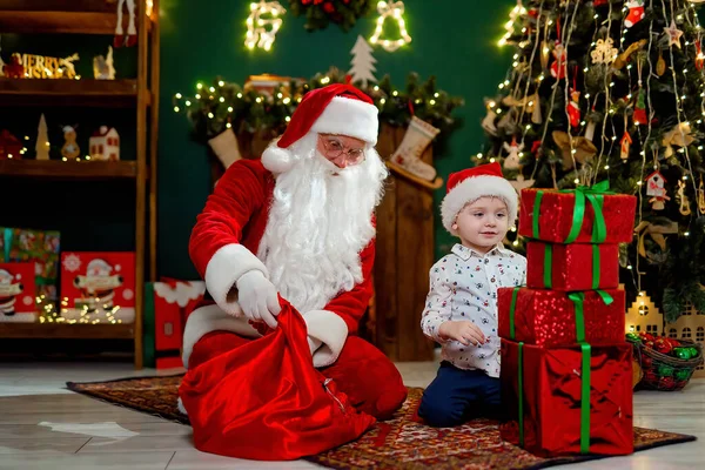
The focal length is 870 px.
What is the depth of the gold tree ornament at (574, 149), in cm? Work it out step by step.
Edge pixels: (558, 148), (596, 148)
Real size ≈ 16.1 cm
Apparent size = 596 − 558 = 38 px
Depth = focal length × real size / apparent size = 870 × 16.1 / 38 = 368.6 cm
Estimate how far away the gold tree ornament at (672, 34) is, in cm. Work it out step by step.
Edge pixels: (671, 21), (680, 48)
Real size ≈ 11.4 cm
Apparent size = √((680 − 671)² + (48 − 21)²) = 28 px
Depth = focal length × real size / apparent size = 870 × 11.4 / 28 = 354.2 cm
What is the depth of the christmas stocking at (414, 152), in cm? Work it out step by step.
Edge pixels: (433, 126), (409, 173)
Real size ≈ 25.1 cm
Apparent size = √((433 − 409)² + (173 − 126)²) = 53 px
Depth = focal length × real size / apparent size = 870 × 25.1 / 53 = 412.0 cm
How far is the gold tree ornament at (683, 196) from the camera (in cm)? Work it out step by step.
Edge pixels: (678, 180), (687, 215)
Real size ≈ 14.5 cm
Apparent size = √((687 − 678)² + (215 − 180)²) = 36 px
Depth = focal length × real size / apparent size = 870 × 14.5 / 36 = 350.4 cm
